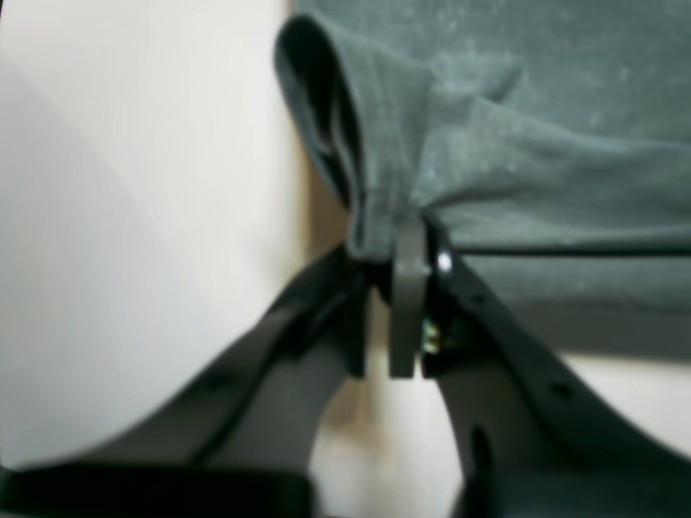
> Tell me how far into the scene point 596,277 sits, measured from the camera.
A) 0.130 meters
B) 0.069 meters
A
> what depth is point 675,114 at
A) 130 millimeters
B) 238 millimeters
A
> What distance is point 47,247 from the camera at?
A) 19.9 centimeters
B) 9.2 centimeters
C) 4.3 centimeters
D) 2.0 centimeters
A
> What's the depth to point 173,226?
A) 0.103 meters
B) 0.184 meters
B
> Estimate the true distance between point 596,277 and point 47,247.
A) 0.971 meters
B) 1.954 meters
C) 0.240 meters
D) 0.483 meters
C
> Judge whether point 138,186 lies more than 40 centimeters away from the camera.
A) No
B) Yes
A
